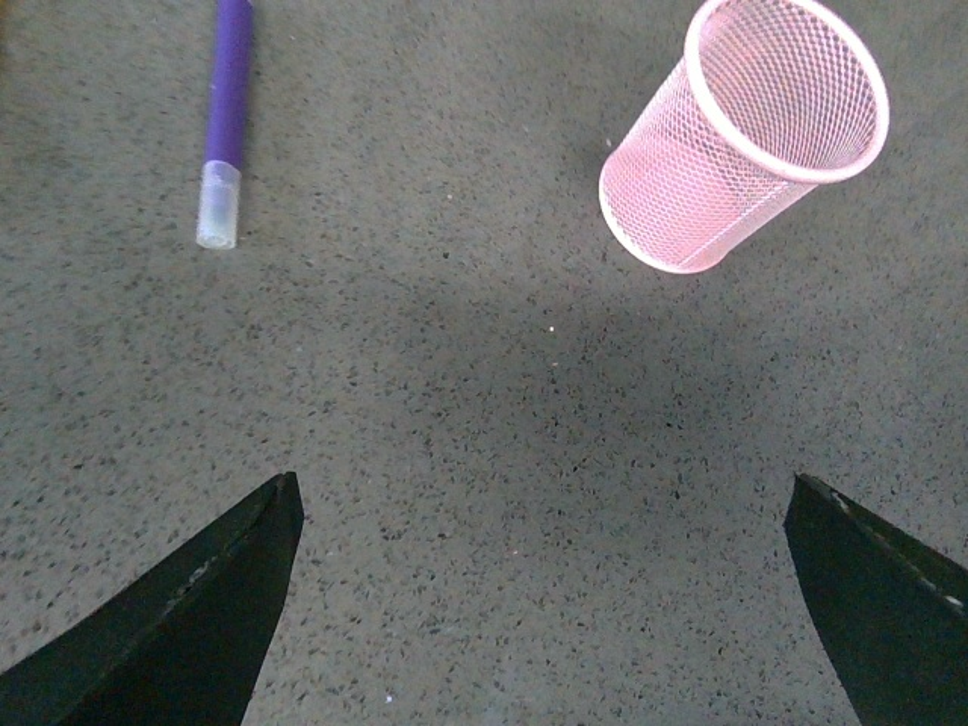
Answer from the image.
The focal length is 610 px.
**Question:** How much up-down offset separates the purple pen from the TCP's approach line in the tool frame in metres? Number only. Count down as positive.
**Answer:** -0.069

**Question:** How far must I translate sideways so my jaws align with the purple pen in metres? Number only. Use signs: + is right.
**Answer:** -0.125

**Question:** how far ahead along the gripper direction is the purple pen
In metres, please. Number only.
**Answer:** 0.245

